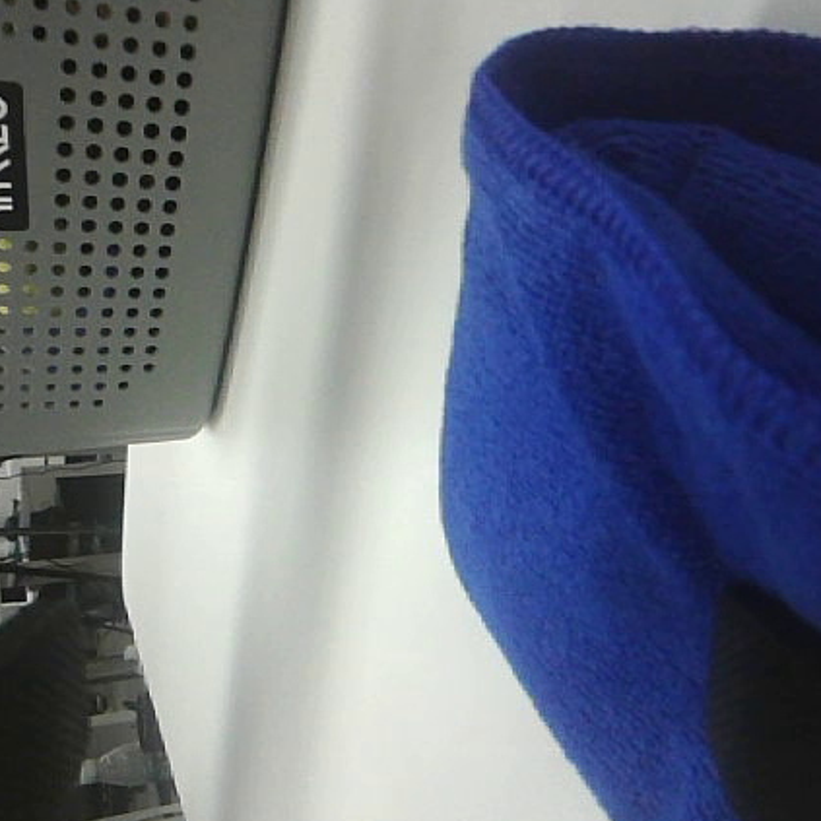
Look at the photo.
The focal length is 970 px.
1. At what distance from the camera does the towel seen at (730, 373) appear? No need to be exact. Spell it out.
Ten centimetres
2. The towel seen at (730, 373) is the target. How far do I shift sideways and vertically to align? No need to be exact. Spell it out.
Three centimetres to the right and four centimetres up
